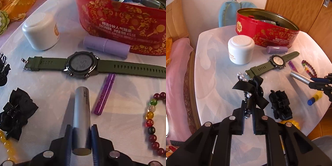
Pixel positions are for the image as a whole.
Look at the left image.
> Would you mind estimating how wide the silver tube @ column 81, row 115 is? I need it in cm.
about 1.8 cm
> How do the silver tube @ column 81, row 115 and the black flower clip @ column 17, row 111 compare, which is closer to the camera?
the silver tube
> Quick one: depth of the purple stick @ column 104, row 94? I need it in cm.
about 16.8 cm
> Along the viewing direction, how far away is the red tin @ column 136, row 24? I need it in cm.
about 15.2 cm
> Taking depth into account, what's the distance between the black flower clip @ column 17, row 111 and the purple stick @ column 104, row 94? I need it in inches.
about 4.5 in
